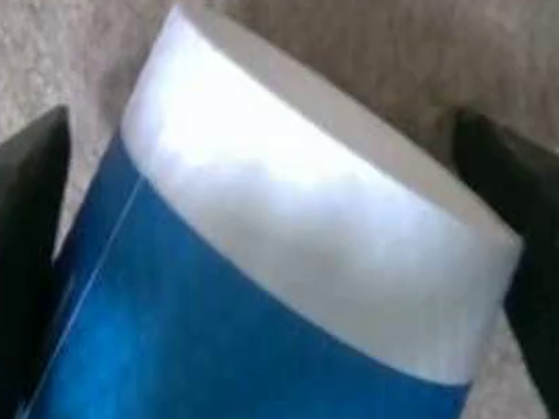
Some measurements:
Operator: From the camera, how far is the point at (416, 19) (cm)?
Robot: About 15.1cm.
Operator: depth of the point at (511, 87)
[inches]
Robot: Maybe 6.1in.
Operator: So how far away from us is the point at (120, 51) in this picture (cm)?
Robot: 15.1cm, roughly.
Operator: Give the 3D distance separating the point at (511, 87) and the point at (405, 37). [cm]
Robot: Roughly 2.5cm.
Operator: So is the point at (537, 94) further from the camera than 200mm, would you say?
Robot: no
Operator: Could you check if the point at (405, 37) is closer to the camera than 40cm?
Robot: yes
